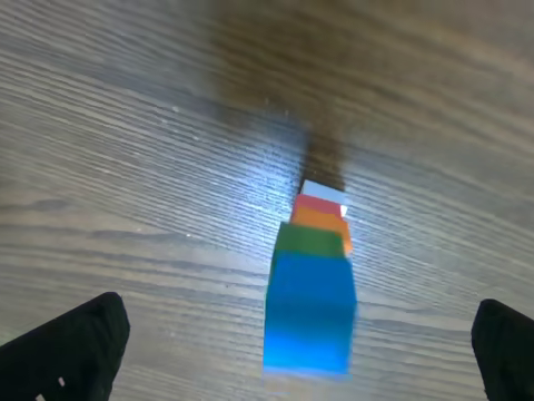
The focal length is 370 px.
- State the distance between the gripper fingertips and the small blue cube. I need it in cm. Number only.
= 1.4
